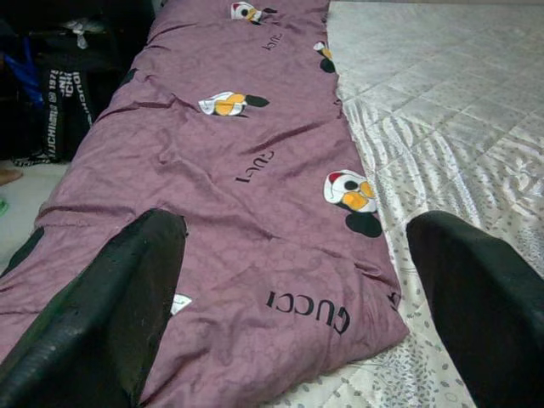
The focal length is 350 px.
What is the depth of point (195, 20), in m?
0.985
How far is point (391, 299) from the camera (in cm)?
41.0
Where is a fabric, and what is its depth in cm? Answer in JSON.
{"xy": [218, 139], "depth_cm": 61.8}
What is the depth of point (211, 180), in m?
0.529
